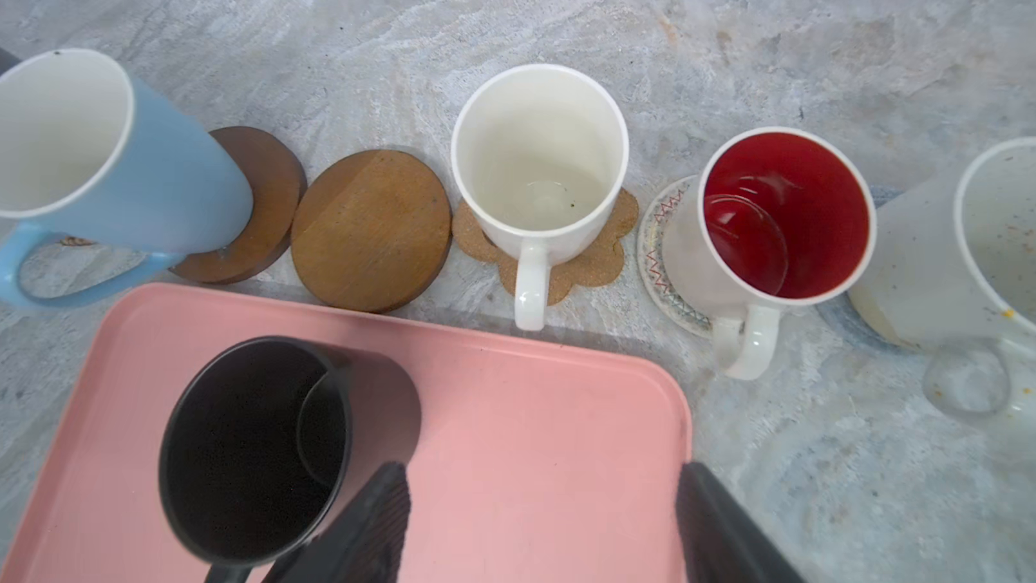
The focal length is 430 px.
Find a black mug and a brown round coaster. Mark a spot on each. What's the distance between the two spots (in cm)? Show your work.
Black mug: pixel (289, 420), depth ≈ 25.6 cm
Brown round coaster: pixel (371, 229), depth ≈ 29.4 cm
Difference in the image plane ≈ 11.1 cm
Depth difference = 29.4 - 25.6 = 3.8 cm
Distance = sqrt(difference in the image plane^2 + depth difference^2) = sqrt(11.1^2 + 3.8^2) = 11.7 cm
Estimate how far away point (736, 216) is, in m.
0.284
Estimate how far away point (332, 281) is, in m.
0.285
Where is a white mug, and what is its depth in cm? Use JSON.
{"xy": [1027, 259], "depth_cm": 23.6}
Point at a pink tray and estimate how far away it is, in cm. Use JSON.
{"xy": [551, 455], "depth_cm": 25.9}
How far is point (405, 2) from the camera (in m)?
0.359
